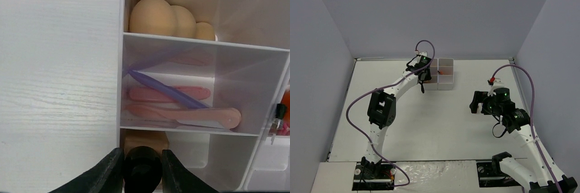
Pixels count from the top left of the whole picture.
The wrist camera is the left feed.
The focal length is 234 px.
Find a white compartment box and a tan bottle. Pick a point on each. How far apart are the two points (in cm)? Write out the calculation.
White compartment box: at (214, 45), depth ~ 12.6 cm
Tan bottle: at (145, 143), depth ~ 15.2 cm
Gap across the image ~ 6.7 cm
Depth gap = 15.2 - 12.6 = 2.6 cm
Distance = sqrt(gap across the image**2 + depth gap**2) = sqrt(6.7**2 + 2.6**2) = 7.2 cm
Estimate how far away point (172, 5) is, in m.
0.174
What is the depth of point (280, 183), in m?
0.257
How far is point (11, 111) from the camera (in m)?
0.221
